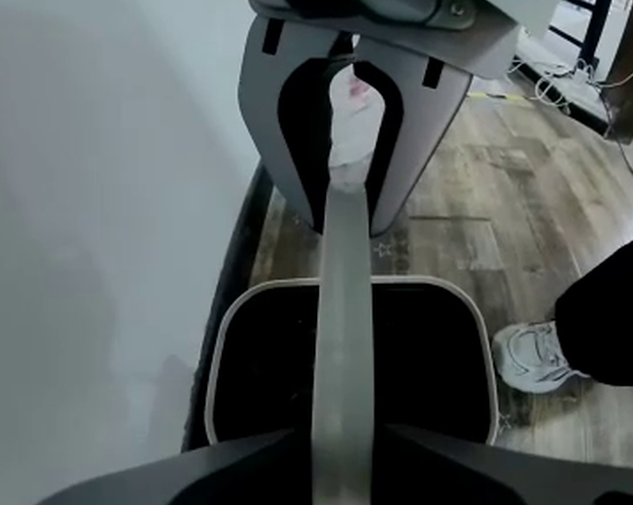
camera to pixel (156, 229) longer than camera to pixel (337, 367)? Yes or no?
Yes.
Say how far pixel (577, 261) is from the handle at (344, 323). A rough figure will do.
Measured in 3D, the distance from pixel (577, 261) to the handle at (344, 323) is 71 centimetres.
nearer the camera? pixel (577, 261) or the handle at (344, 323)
Of pixel (577, 261) and the handle at (344, 323), nearest the camera position is the handle at (344, 323).
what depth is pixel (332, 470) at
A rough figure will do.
Pixel (332, 470) lies at roughly 8 centimetres from the camera.
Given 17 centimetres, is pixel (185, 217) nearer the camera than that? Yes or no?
No.
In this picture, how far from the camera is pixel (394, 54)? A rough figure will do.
As far as I can tell, pixel (394, 54) is 10 centimetres from the camera.
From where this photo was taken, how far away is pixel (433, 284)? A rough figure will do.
Pixel (433, 284) lies at roughly 24 centimetres from the camera.
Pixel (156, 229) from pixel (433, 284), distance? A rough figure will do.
A straight line from pixel (156, 229) to pixel (433, 284) would be 34 centimetres long.
